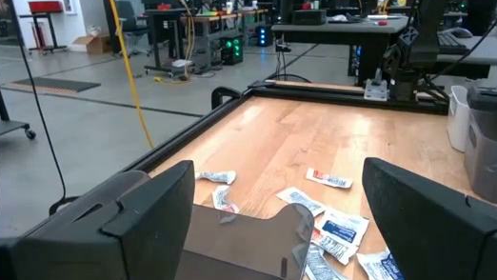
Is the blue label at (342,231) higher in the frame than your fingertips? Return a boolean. False.
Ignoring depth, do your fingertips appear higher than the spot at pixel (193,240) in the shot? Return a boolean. True.
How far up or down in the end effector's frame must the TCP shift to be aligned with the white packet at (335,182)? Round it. The gripper should go 18 cm down.
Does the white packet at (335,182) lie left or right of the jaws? From what I can see, right.
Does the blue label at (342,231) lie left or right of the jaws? From what I can see, right.
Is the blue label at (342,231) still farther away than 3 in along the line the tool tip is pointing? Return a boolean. true
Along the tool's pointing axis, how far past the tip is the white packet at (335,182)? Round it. 27 cm from the fingertips.
